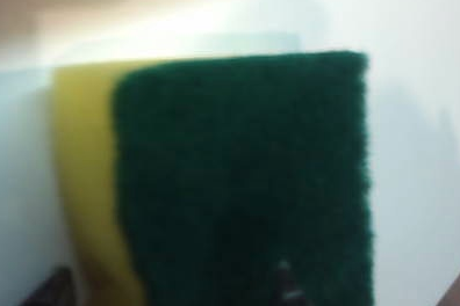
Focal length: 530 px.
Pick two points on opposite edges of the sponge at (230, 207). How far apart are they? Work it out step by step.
Physical span ~ 6.7 cm
Opposite edges: (70, 214), (366, 202)
Apparent span = sqrt((366 - 70)**2 + (214 - 202)**2) = 296 px
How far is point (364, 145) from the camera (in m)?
0.13
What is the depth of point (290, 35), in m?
0.15
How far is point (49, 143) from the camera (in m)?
0.10
